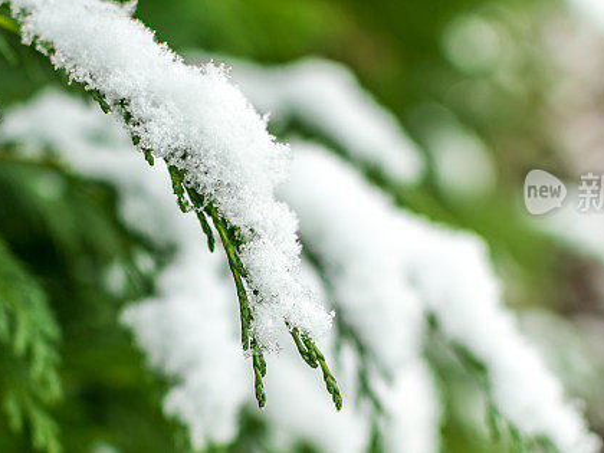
The distance separating the conifer sprig @ (238,269) and the clump of snow @ (180,133) is roughly 28 mm.
The depth of the clump of snow @ (180,133) is 202 mm.
